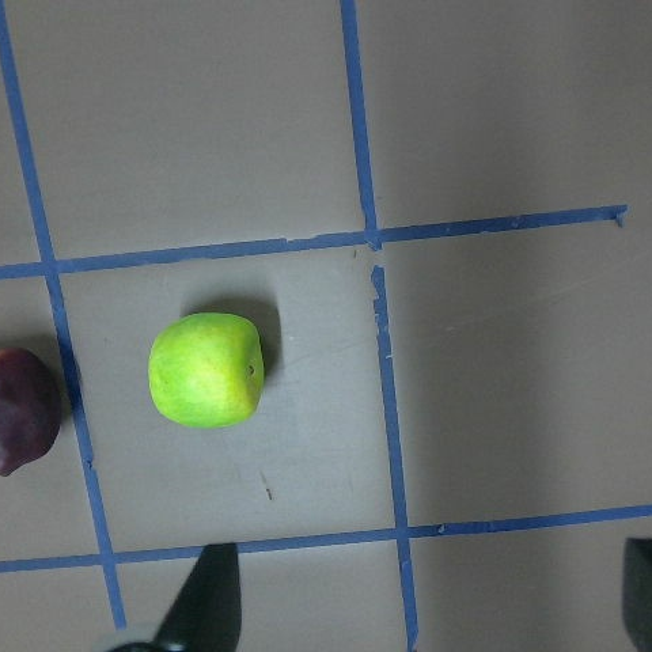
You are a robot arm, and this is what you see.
[INFO] the green apple breadth: 0.07 m
